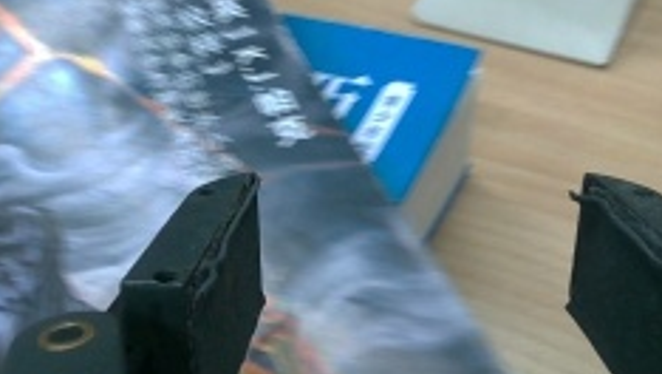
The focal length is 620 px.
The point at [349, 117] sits 16.0 cm from the camera.
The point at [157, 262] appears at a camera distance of 7.5 cm.
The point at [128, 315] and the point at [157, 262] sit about 0.7 cm from each other.
